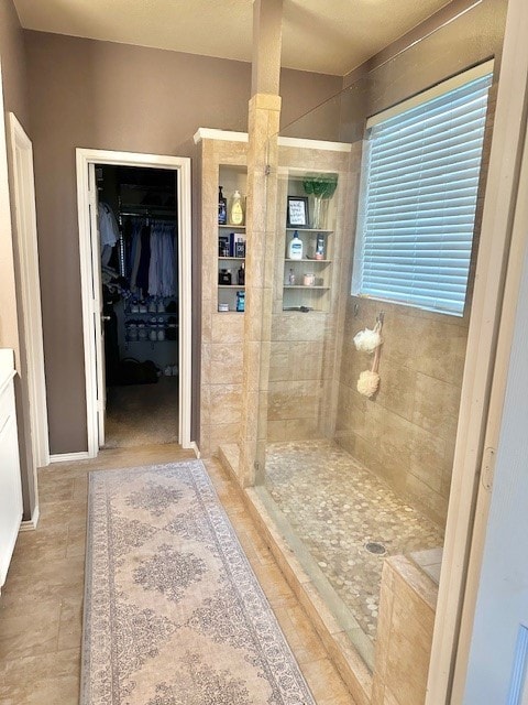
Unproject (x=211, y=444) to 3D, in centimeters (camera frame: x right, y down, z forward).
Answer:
(-38, 67, 346)

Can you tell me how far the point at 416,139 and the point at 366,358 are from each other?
132 centimetres

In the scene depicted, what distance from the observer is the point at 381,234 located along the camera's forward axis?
117 inches

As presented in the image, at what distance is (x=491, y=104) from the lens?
2018 millimetres

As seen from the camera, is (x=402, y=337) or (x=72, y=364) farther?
(x=72, y=364)

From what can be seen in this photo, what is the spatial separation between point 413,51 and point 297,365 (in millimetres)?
1975

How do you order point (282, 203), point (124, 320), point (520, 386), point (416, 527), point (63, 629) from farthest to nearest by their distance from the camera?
1. point (124, 320)
2. point (282, 203)
3. point (416, 527)
4. point (63, 629)
5. point (520, 386)

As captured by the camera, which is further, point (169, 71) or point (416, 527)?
point (169, 71)

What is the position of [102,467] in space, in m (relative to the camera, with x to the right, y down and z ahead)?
(-1.12, 0.80, 3.29)

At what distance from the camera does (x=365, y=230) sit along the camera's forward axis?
311 cm

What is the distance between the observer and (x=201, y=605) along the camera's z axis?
201cm

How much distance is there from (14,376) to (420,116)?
2.58 meters

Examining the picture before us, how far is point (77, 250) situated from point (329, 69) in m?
2.21

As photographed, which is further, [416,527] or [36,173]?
[36,173]

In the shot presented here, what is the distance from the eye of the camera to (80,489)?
9.77ft

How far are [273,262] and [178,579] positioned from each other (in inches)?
69.7

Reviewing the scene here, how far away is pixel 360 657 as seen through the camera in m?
1.68

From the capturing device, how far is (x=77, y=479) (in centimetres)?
311

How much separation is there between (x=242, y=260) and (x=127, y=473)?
168 cm

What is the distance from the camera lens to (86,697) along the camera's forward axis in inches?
61.9

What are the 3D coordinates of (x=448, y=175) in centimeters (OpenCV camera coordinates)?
(94, -90, 242)

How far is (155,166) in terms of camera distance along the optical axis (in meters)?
3.24

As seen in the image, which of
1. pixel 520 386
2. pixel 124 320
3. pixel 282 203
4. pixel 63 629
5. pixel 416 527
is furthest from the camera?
pixel 124 320
